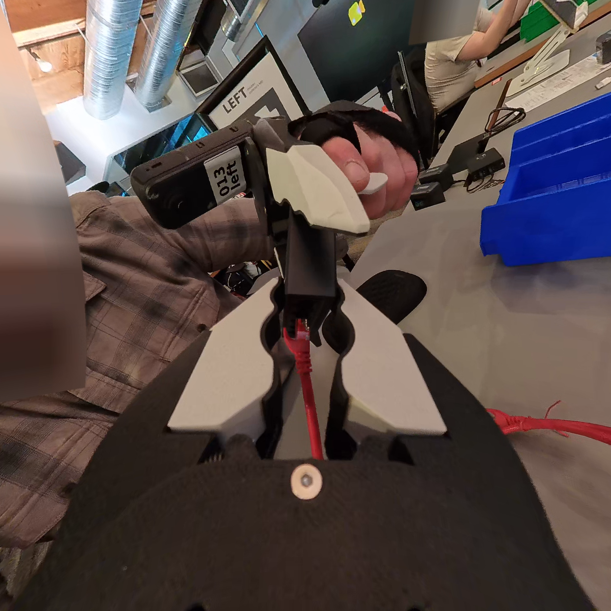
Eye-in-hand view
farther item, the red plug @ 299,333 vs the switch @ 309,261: the red plug
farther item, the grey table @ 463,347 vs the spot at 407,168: the grey table @ 463,347
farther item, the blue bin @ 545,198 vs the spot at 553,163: the spot at 553,163
